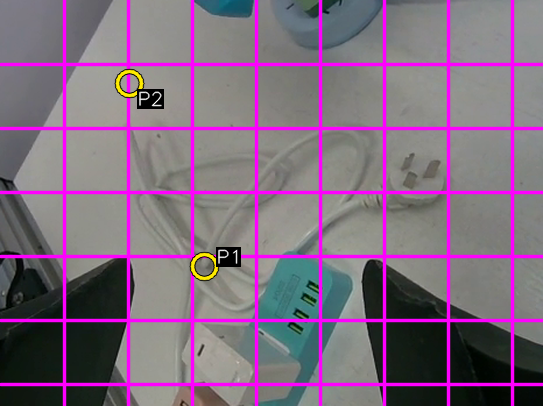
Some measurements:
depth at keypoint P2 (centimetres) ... 57.0
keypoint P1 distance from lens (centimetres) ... 39.9
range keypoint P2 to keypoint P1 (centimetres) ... 29.1
